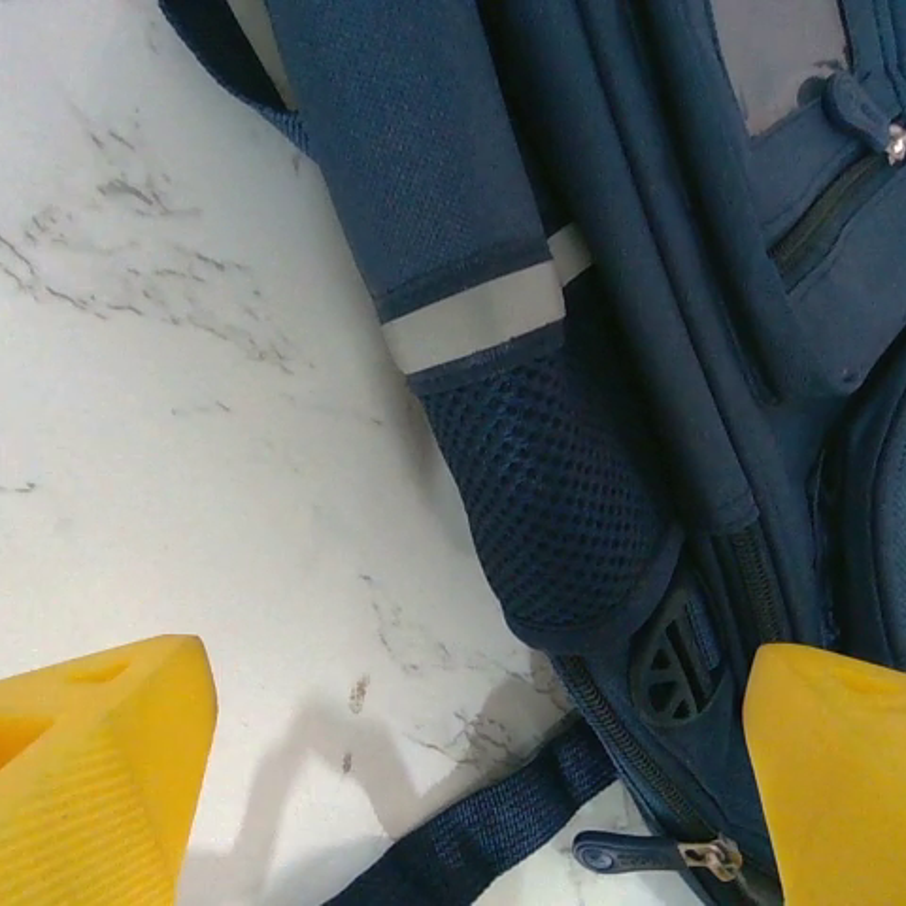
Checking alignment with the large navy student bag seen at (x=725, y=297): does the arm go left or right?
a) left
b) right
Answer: b)
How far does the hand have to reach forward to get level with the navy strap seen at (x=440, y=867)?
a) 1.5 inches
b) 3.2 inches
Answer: a)
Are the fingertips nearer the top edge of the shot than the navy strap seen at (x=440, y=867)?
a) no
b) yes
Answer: b)
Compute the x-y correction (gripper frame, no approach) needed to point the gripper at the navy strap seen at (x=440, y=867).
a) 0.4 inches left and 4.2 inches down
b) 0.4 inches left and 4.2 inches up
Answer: a)
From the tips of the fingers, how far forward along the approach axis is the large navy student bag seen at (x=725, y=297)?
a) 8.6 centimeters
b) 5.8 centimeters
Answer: a)
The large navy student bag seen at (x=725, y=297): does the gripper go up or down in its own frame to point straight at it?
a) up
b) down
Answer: a)
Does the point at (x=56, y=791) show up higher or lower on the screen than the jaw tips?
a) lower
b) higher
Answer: a)
